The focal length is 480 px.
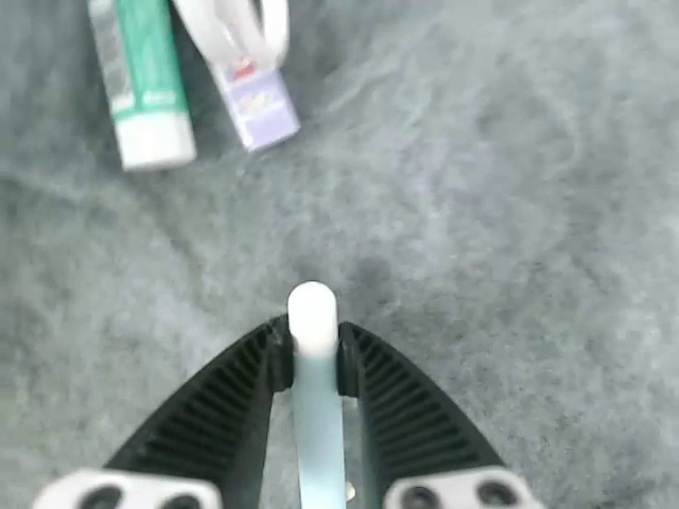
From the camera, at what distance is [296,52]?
151 millimetres

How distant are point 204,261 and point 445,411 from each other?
0.300 feet

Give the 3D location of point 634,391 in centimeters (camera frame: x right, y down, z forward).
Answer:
(10.5, 5.1, 17.7)

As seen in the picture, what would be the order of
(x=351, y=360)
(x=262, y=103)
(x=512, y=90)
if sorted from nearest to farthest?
(x=351, y=360), (x=262, y=103), (x=512, y=90)

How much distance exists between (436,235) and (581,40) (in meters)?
0.08

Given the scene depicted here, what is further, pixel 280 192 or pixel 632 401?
pixel 632 401

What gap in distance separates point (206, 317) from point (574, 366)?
5.11 inches

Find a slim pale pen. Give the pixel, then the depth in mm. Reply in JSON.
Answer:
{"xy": [313, 312], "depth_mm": 118}

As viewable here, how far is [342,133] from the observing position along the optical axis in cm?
15.5

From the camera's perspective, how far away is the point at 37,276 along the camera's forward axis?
0.479 ft

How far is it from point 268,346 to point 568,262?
0.370ft

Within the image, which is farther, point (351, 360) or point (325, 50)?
point (325, 50)

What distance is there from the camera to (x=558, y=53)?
164 mm

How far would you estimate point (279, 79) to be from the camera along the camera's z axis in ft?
0.46

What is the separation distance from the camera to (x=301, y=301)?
0.12 metres

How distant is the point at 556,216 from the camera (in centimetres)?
16.8

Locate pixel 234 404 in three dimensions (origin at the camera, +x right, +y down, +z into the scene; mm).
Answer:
(-23, 30, 97)

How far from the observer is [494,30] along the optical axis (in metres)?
0.16
